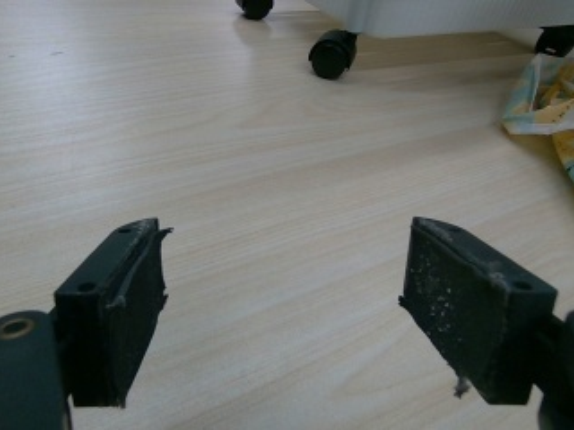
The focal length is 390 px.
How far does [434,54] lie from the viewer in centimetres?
44.6

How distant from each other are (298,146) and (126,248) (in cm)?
19.6

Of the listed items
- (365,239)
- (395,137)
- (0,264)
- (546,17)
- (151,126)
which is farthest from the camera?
(546,17)

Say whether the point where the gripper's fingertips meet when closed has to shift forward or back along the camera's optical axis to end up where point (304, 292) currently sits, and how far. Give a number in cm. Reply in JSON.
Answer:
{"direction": "forward", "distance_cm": 6.0}

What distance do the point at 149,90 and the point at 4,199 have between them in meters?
0.14

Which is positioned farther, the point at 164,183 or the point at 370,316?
the point at 164,183

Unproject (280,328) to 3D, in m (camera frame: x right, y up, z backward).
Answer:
(-0.003, -0.046, -0.158)

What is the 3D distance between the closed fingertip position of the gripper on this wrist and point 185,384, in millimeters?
67

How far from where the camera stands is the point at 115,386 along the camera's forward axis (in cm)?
6.7

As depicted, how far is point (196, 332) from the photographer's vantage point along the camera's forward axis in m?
0.15

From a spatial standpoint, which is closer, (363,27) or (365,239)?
(365,239)

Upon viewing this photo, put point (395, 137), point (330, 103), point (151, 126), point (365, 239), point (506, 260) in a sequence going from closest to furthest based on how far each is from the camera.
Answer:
1. point (506, 260)
2. point (365, 239)
3. point (151, 126)
4. point (395, 137)
5. point (330, 103)

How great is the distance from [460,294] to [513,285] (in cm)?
1.2

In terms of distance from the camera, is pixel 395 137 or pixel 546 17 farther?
pixel 546 17

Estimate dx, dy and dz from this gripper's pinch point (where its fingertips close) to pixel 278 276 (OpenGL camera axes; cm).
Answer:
(-0.4, -2.1, -6.4)

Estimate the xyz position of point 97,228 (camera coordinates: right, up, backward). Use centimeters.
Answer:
(-9.1, -0.6, -17.9)

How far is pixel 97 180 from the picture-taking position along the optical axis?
20.4 cm

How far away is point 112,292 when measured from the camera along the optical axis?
68 mm

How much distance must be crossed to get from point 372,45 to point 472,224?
283 mm

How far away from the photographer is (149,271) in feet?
0.28

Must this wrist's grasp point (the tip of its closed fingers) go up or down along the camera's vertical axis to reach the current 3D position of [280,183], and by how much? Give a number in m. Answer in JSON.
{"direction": "up", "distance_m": 0.026}

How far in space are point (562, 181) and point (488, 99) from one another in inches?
4.89

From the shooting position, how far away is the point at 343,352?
15.6 centimetres

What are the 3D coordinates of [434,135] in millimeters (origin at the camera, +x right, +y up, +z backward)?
(112, 61, -306)

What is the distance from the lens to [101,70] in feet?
0.97

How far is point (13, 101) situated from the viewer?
24.6cm

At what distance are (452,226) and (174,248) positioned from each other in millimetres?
125
